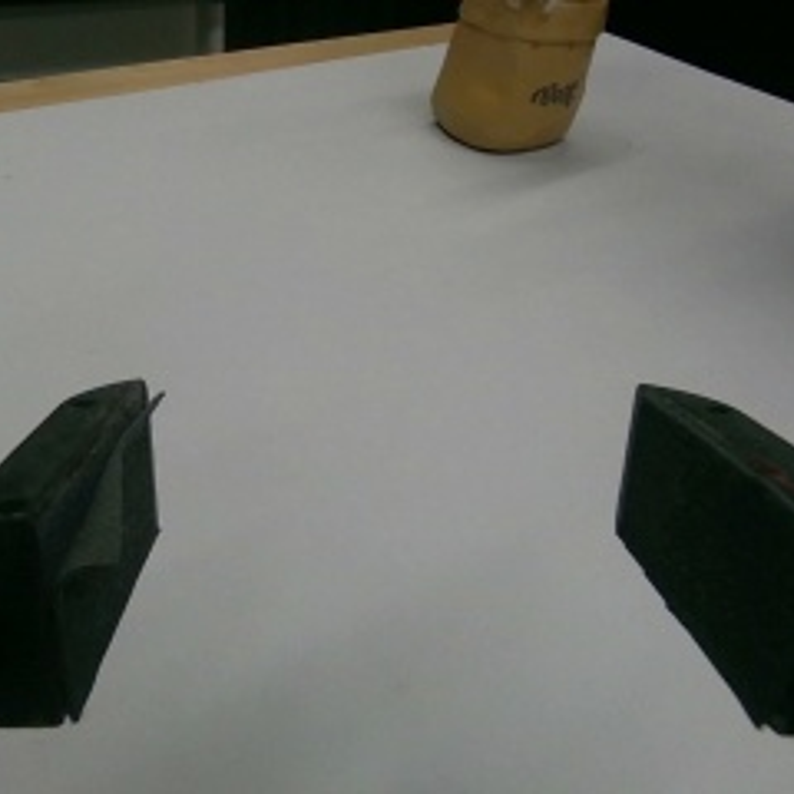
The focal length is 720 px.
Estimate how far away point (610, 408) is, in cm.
25.3
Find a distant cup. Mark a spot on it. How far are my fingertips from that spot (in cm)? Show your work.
Where the fingertips would meet: at (379, 445), depth ≈ 11.4 cm
Distant cup: at (517, 84), depth ≈ 37.8 cm
Forward = object depth − fingertip depth = 37.8 − 11.4 = 26.4 cm
Right of the fingertips ≈ 9.5 cm
Down from the fingertips ≈ -17.3 cm
Distance = √(forward² + right² + down²) = √(26.4² + 9.5² + (-17.3)²) = 33.0 cm
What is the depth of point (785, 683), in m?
0.072
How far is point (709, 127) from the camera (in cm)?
47.4
